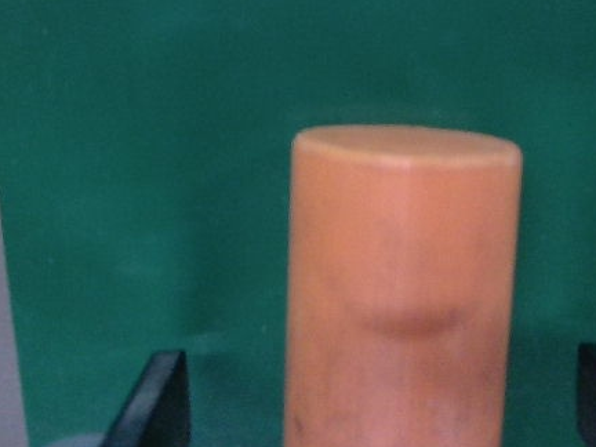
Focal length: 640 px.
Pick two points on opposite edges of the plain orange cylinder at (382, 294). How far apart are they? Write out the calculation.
True span ≈ 4.9 cm
Opposite edges: (289, 292), (512, 298)
Span in the image = sqrt((512 - 289)^2 + (298 - 292)^2) = 223 px
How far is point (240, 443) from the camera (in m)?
0.159
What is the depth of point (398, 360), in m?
0.128
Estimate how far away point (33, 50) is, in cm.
14.2
